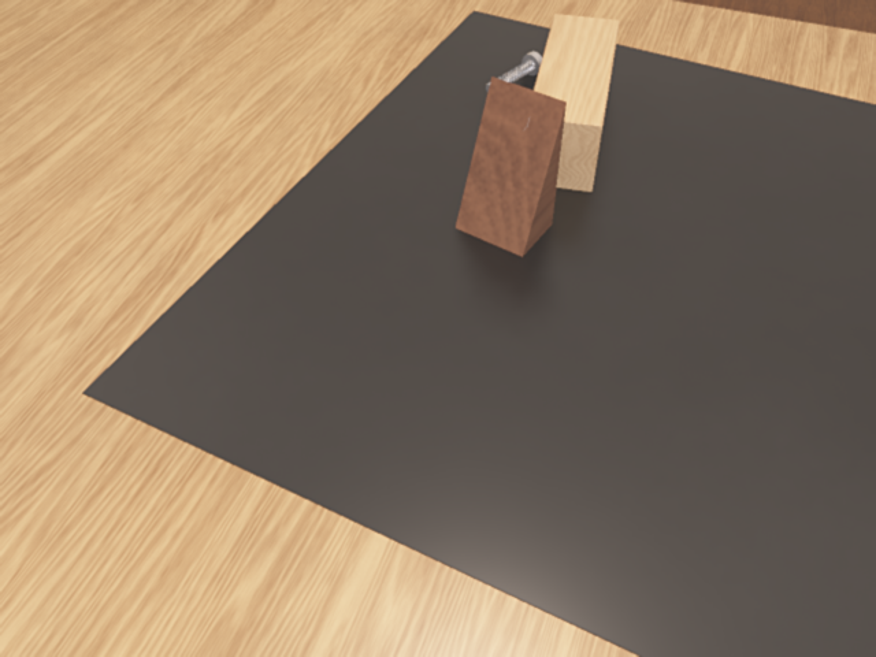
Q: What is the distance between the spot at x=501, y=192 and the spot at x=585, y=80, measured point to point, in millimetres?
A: 100
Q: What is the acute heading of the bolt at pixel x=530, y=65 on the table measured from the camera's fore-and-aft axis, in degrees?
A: 44
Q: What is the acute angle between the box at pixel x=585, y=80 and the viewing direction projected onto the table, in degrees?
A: 13
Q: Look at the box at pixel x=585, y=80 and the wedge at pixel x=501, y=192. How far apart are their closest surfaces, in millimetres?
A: 23
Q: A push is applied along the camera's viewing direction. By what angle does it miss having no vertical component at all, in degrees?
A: 47
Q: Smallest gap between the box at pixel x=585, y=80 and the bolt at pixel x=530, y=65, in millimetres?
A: 4
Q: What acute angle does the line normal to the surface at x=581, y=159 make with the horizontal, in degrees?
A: 0
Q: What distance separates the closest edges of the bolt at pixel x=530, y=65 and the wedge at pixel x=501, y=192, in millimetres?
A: 105
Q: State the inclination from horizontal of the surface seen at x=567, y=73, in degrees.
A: 0
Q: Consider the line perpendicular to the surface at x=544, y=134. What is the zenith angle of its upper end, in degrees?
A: 67
